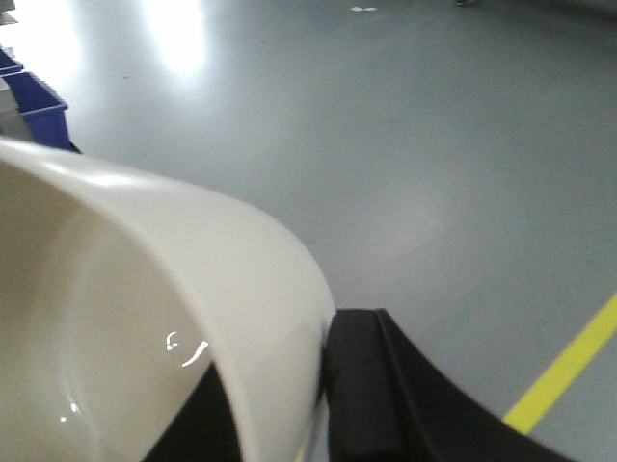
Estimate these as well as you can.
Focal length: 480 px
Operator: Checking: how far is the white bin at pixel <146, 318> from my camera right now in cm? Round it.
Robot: About 16 cm.
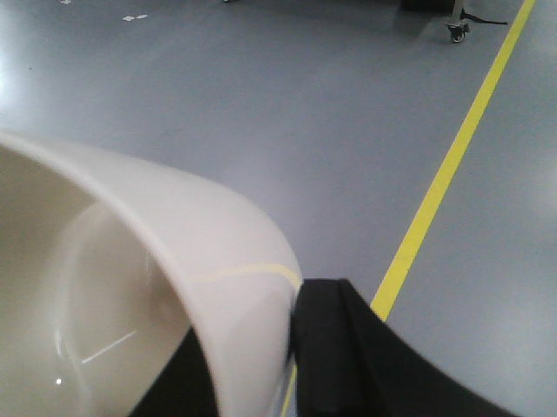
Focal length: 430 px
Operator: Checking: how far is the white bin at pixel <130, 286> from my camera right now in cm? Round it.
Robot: About 16 cm.
